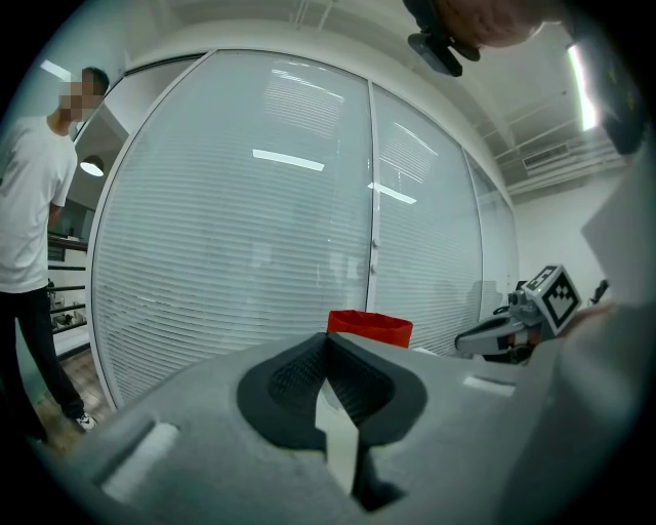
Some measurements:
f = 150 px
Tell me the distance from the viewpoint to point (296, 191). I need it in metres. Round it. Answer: The depth is 0.49 metres.
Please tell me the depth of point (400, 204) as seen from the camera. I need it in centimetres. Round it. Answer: Estimated at 64 centimetres.
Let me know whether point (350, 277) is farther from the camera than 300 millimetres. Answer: Yes
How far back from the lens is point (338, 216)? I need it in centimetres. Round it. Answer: Approximately 53 centimetres.
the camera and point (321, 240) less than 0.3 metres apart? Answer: No
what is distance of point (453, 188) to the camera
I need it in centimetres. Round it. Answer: 84 centimetres or so.
